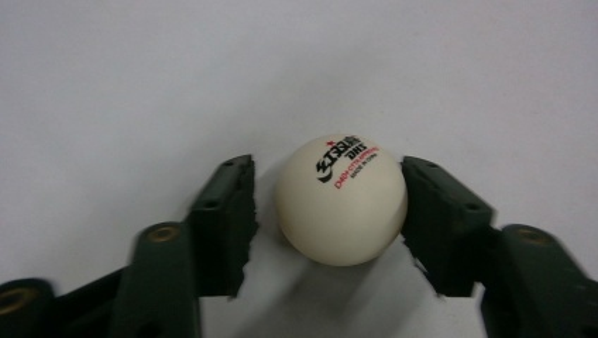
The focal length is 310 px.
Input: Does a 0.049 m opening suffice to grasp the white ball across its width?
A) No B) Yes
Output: B
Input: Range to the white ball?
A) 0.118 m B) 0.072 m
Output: B
